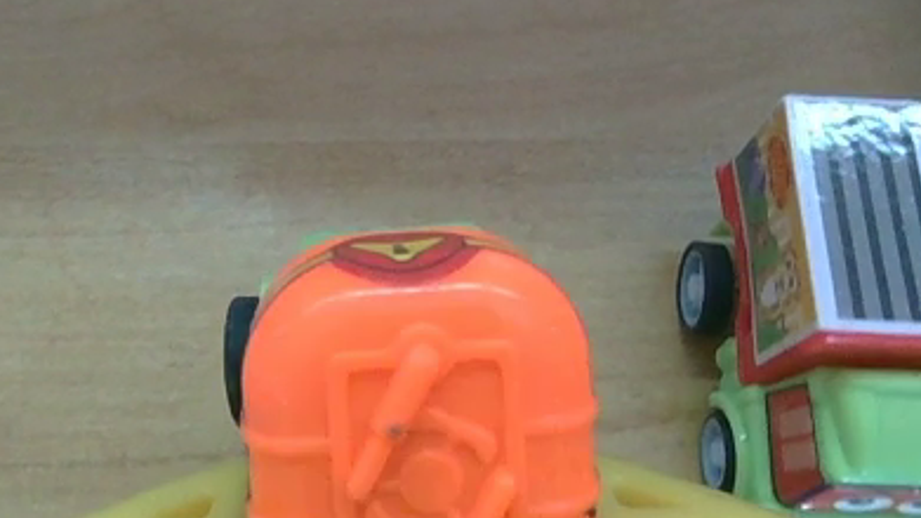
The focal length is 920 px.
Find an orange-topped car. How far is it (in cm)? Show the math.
Position in the image: (408, 368)
Opposite edges: (251, 466), (594, 423)
Apparent size = sqrt((594 - 251)^2 + (466 - 423)^2) = 346 px
Real size: about 2.4 cm
Depth = focal length * real size / apparent size = 920 * 2.4 / 346 = 6.4 cm
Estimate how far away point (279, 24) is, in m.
0.152
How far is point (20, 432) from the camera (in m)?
0.123
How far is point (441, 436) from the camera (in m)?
0.062
